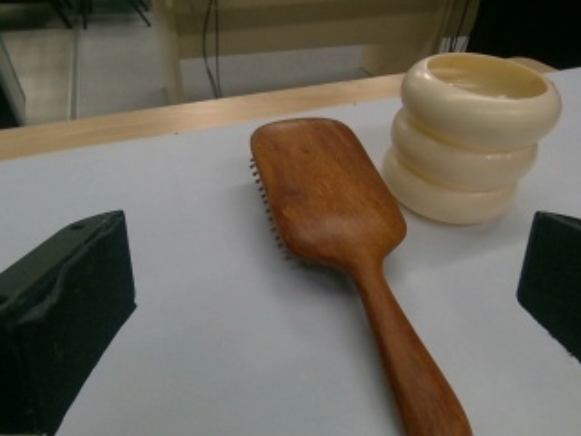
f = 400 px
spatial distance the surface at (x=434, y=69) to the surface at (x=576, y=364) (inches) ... 8.3
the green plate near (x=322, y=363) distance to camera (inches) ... Green plate not found
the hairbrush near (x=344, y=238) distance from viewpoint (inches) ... 9.2
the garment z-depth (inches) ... Garment not visible
